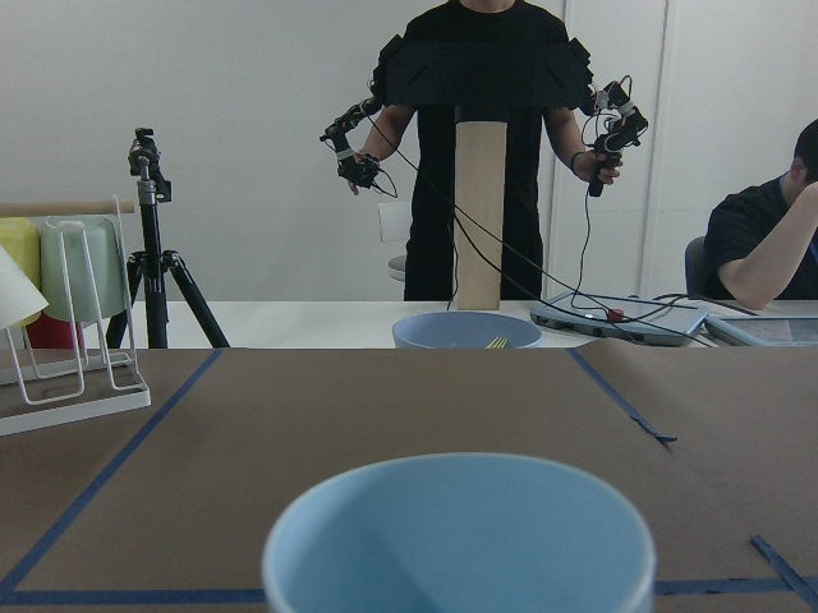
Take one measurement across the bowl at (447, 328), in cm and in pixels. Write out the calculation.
Actual span ≈ 19.6 cm
Opposite edges: (393, 329), (540, 329)
Apparent span = 540 − 393 = 147 px
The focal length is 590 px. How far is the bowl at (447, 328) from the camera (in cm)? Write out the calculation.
Distance from the camera = focal length × actual span ÷ apparent span = 590 × 19.6 ÷ 147 = 78.7 cm
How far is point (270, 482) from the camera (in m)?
0.394
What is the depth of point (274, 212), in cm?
244.1
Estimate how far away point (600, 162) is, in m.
1.387
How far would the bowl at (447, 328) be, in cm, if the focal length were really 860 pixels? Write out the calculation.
Distance from the camera = focal length × actual span ÷ apparent span = 860 × 19.6 ÷ 147 = 114.7 cm
